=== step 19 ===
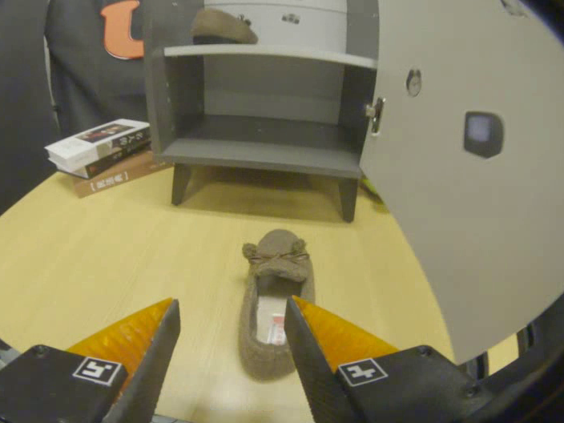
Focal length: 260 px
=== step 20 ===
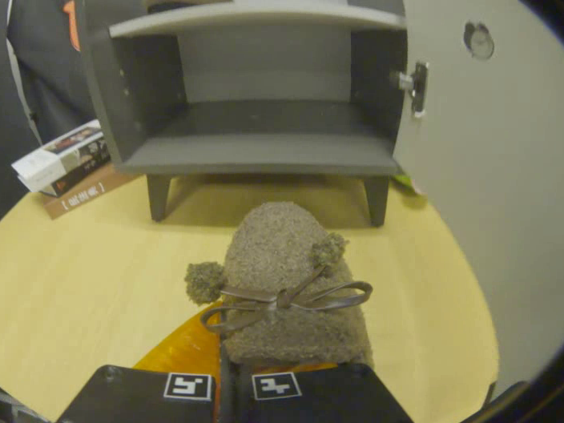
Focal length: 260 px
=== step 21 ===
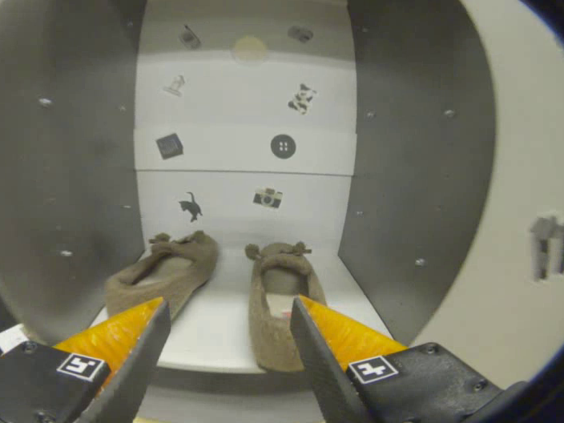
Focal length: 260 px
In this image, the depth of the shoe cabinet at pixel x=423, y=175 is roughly 0.225 m.
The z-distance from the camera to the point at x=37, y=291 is 0.131 m.
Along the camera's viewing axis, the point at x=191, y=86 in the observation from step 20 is 0.458 m out.
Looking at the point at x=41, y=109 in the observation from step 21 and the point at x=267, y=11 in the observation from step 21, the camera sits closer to the point at x=41, y=109 in the observation from step 21.
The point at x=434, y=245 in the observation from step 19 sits 0.227 m from the camera.
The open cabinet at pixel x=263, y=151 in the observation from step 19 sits 0.461 m from the camera.
